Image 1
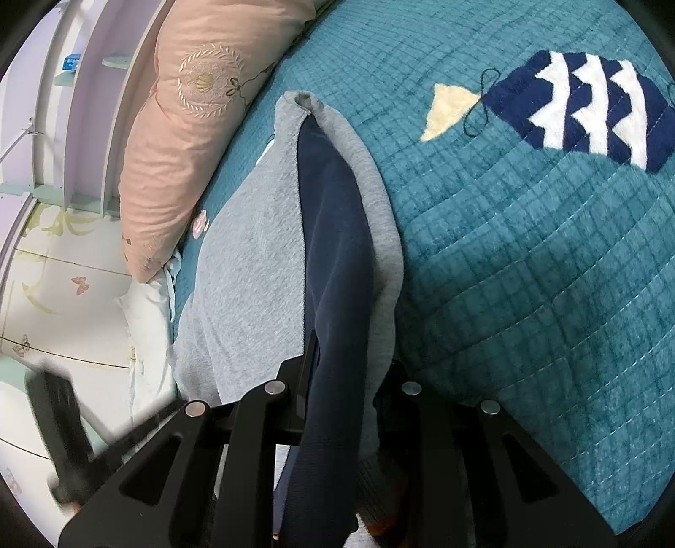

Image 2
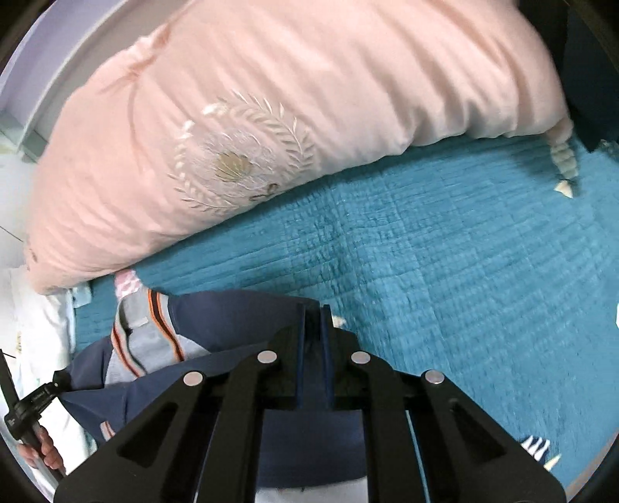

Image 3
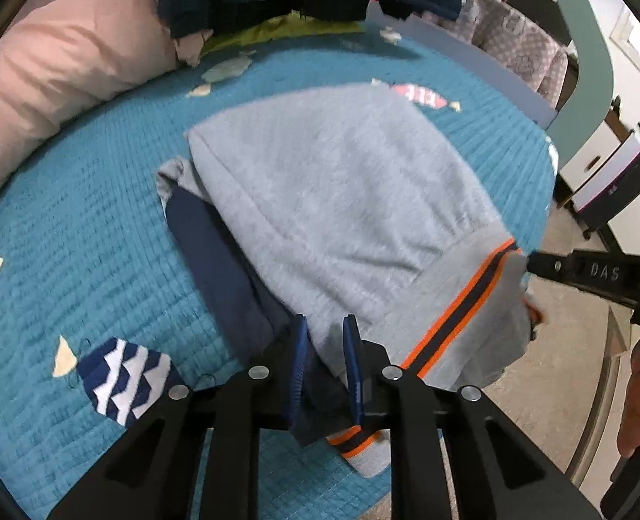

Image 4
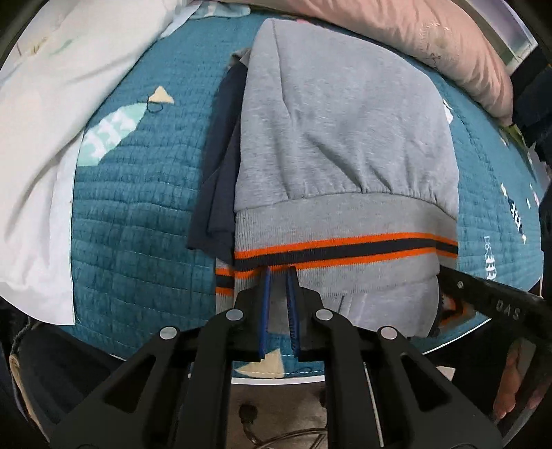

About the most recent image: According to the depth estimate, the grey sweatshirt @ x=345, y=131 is 0.147 m from the camera.
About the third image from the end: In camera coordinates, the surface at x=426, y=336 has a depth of 0.183 m.
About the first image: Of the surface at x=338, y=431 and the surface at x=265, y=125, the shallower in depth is the surface at x=338, y=431.
